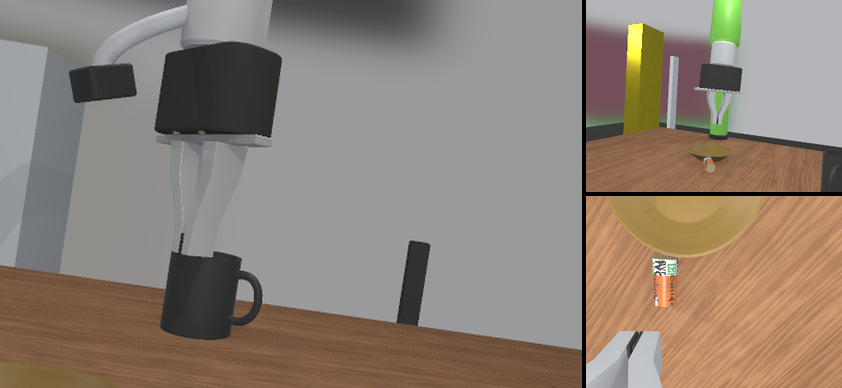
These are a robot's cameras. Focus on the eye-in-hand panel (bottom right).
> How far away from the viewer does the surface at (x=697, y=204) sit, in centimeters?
20.1 centimeters
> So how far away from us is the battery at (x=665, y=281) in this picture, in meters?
0.202 meters
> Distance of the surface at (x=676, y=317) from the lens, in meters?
0.242 meters
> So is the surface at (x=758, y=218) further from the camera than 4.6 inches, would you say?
yes
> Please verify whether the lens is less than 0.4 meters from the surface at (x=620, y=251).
yes
